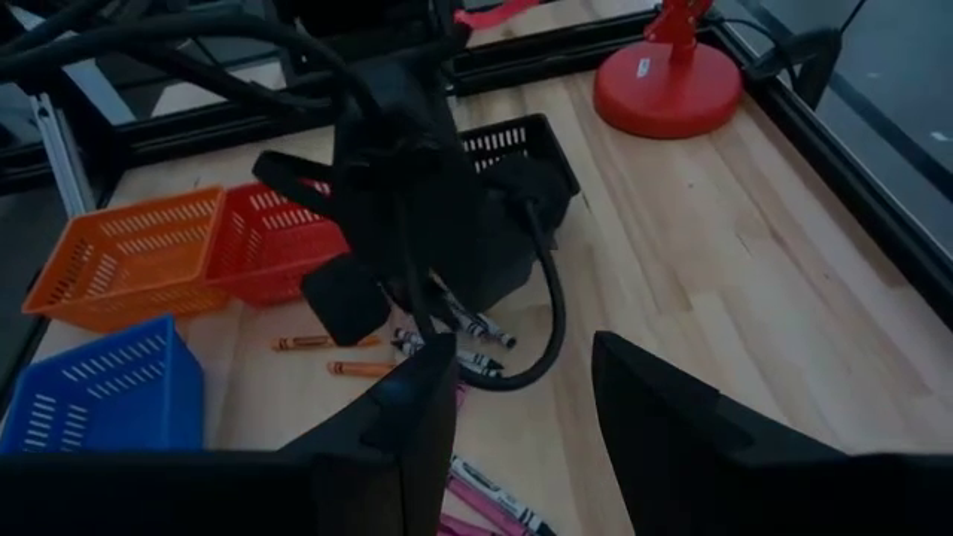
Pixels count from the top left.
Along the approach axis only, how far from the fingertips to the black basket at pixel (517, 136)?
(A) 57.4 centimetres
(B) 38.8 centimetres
B
